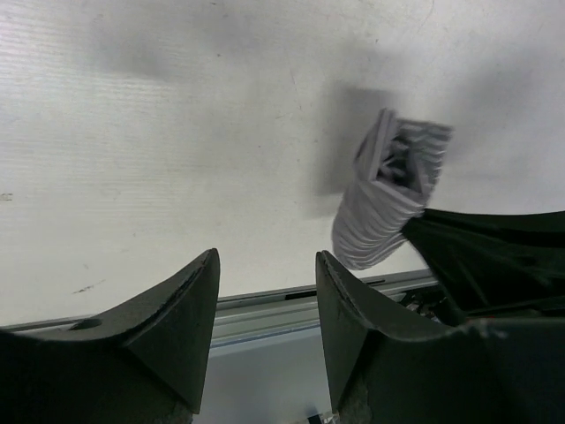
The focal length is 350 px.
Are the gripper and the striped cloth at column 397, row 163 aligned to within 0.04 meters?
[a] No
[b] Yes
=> [a] No
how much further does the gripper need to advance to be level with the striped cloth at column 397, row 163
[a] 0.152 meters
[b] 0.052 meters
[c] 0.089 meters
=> [c] 0.089 meters
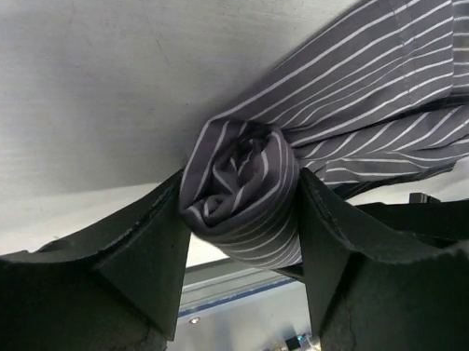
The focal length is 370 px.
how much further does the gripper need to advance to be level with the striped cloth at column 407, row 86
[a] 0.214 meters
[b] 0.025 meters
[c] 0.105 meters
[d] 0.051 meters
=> [b] 0.025 meters
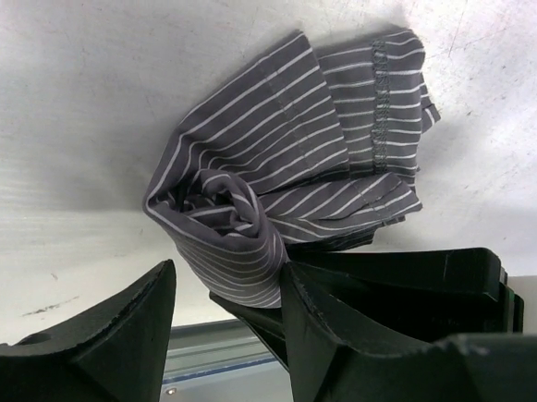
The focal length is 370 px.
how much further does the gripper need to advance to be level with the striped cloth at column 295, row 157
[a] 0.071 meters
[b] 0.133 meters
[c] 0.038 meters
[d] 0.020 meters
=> [c] 0.038 meters
